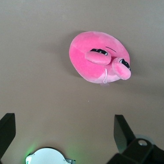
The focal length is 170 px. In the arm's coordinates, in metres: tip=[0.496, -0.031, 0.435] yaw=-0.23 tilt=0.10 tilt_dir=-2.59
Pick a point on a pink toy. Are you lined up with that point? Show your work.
Pink toy: at (99, 57)
Spot straight below the gripper: (79, 65)
Error right in the picture ≈ 0.052 m
Error up in the picture ≈ 0.033 m
Picture right, in the arm's axes = (cos(yaw), sin(yaw)) = (cos(-0.23), sin(-0.23)) = (0.974, -0.228)
Picture up, in the arm's axes = (-sin(yaw), cos(yaw)) = (0.228, 0.974)
Move = error right · picture right + error up · picture up = 0.052 · (0.974, -0.228) + 0.033 · (0.228, 0.974) = (0.058, 0.020) m
Goal = tip + move = (0.496, -0.031) + (0.058, 0.020) = (0.554, -0.011) m
Length of the move = √(0.058² + 0.020²) = 0.061 m
Lined up (within 0.02 m)? 0.061 ≥ 0.02, so no
